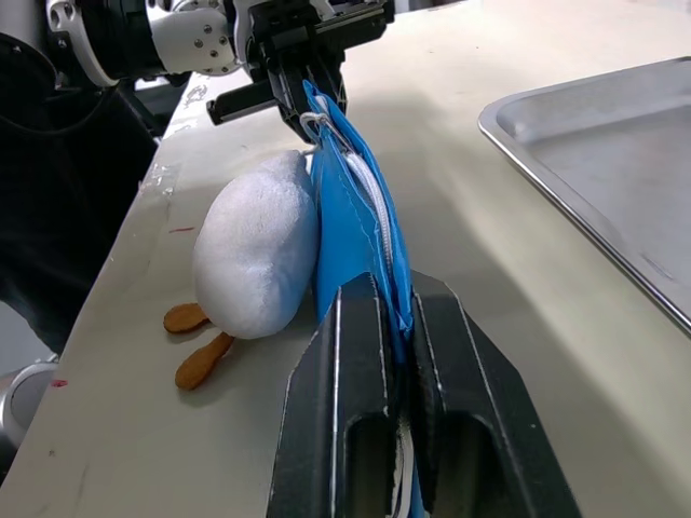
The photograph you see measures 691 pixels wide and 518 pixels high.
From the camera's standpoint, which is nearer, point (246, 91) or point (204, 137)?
point (246, 91)

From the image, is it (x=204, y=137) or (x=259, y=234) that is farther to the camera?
(x=204, y=137)

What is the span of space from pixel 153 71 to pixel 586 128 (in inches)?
11.94

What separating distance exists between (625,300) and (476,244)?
6.8 centimetres

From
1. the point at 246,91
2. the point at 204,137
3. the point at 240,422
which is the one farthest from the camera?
the point at 204,137

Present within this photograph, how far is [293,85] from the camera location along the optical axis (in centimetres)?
21.8

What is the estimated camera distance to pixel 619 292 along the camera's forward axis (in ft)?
0.571

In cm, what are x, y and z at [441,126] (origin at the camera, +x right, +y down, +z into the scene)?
(7.5, -10.1, 32.9)

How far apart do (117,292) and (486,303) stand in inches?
7.56

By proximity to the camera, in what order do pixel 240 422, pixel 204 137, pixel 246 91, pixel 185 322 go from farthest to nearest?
pixel 204 137, pixel 246 91, pixel 185 322, pixel 240 422

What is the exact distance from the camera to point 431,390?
6.1 centimetres

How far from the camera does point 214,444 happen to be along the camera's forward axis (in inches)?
5.95

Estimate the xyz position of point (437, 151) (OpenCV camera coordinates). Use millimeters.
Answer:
(65, -74, 297)

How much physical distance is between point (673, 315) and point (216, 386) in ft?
0.591

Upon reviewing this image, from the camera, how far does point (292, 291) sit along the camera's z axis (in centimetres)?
16.6

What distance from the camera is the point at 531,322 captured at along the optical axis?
0.557 ft

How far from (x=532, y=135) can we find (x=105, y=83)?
0.979 ft

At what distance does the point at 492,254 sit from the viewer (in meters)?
0.205

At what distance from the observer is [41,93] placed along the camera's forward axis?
11.58 inches

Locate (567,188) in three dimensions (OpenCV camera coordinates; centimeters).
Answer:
(11.8, -3.6, 22.3)

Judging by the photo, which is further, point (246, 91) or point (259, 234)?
point (246, 91)

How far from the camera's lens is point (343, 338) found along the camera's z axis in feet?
0.222

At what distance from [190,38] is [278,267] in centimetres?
20.7
